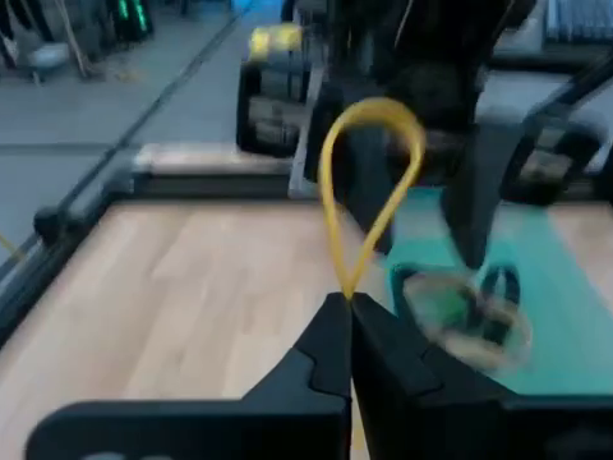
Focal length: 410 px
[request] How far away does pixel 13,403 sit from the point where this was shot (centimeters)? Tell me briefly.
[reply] The depth of pixel 13,403 is 38.6 centimeters.
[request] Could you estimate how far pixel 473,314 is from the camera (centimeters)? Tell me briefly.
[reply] Measured from the camera, pixel 473,314 is 40.0 centimeters away.
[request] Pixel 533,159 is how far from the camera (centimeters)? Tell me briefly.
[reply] The camera sees pixel 533,159 at a depth of 21.0 centimeters.
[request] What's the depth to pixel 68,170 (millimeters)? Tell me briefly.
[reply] The distance from the camera to pixel 68,170 is 2470 millimeters.
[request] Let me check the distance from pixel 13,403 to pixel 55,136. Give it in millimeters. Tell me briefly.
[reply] The vector from pixel 13,403 to pixel 55,136 has a length of 2982 millimeters.
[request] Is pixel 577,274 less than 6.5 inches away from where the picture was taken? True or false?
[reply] false
